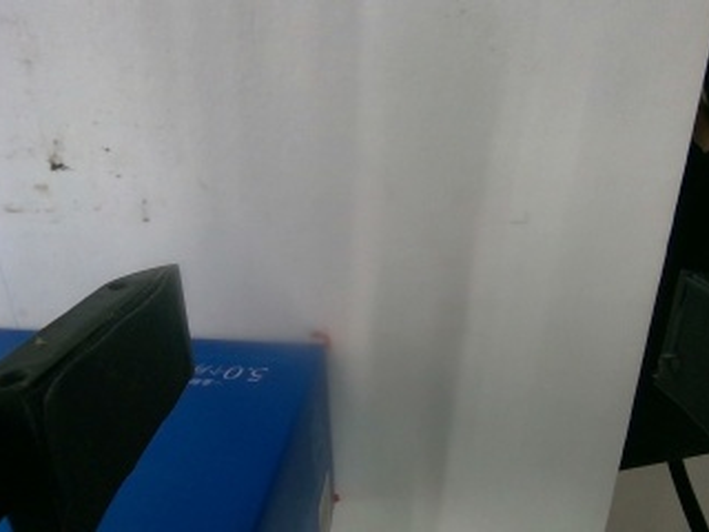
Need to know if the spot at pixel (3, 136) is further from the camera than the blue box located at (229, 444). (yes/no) Yes
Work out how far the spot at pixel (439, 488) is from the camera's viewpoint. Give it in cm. From the lens, the spot at pixel (439, 488) is about 24.3 centimetres away.
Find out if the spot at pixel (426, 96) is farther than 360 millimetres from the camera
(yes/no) No
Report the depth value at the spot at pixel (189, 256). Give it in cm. From where the picture was taken, the spot at pixel (189, 256) is about 21.5 centimetres away.
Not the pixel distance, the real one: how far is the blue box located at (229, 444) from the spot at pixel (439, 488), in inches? Going straight from the blue box located at (229, 444) to the spot at pixel (439, 488) covers 5.1 inches.
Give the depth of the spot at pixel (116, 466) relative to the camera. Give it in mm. Along the camera's viewing axis, the spot at pixel (116, 466) is 72 millimetres out.
